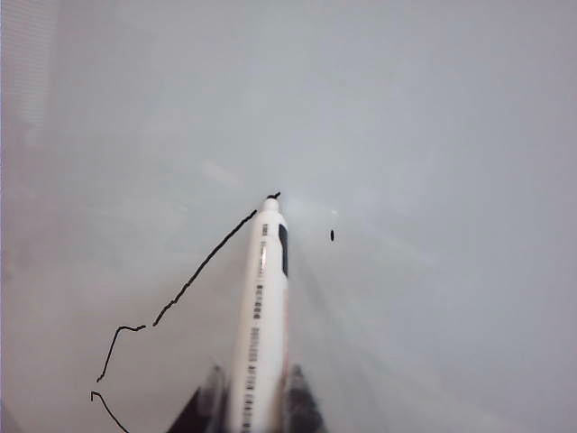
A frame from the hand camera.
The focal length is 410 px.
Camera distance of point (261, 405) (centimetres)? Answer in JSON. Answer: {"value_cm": 8.1}
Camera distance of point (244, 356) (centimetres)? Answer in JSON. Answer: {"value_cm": 9.1}
